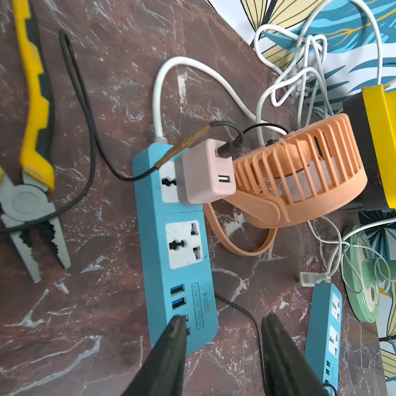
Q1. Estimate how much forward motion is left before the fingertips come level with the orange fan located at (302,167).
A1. 0.122 m.

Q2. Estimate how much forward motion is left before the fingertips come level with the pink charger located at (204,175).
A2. 0.091 m.

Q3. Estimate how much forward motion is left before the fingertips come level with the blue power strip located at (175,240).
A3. 0.086 m.

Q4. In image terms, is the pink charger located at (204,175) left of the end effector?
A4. Yep.

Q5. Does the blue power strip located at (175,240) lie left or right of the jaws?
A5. Left.

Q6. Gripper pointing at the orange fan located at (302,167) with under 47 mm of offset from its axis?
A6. Nope.

